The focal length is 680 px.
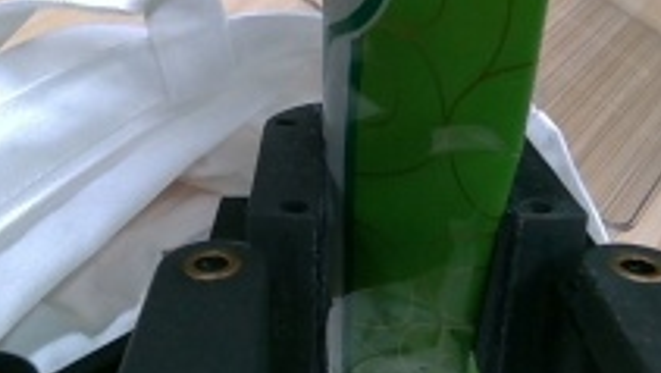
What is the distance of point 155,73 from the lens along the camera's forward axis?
8.40 inches

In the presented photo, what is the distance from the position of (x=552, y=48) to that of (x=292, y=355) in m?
0.358

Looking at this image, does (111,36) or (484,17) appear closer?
(484,17)

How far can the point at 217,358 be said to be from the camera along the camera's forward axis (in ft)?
0.206

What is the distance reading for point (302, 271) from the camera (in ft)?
0.275

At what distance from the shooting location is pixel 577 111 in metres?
0.375

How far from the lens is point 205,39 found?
0.209 meters

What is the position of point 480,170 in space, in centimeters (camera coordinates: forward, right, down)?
(7.8, 1.7, -0.2)

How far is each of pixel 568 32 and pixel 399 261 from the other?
1.217 ft

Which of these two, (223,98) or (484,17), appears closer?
(484,17)

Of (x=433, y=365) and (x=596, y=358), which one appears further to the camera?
(x=433, y=365)

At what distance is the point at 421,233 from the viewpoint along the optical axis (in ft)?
0.274

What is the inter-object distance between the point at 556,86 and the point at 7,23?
0.943ft

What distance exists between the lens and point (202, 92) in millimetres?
223

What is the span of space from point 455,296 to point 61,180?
15.5cm

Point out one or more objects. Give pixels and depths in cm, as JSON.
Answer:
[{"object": "packet", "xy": [446, 86], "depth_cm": 7.3}]

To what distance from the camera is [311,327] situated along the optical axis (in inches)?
3.41

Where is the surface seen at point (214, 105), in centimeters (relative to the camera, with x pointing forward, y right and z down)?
(23.0, -3.9, -2.8)
